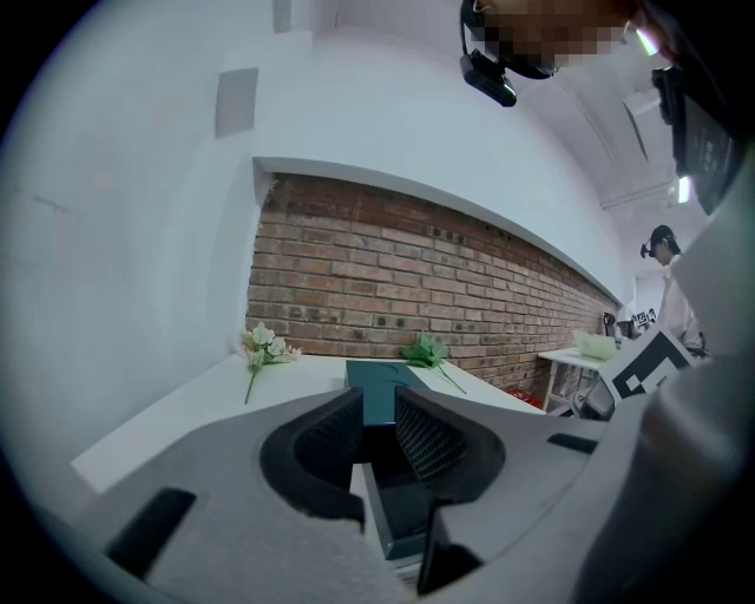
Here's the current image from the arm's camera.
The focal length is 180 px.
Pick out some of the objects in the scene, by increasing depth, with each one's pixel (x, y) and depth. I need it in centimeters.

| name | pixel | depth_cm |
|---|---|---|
| dark teal box | [379, 381] | 32.4 |
| white artificial flower | [256, 359] | 40.6 |
| white artificial flower | [262, 336] | 46.3 |
| white artificial flower | [277, 347] | 48.2 |
| green artificial flower | [426, 353] | 61.1 |

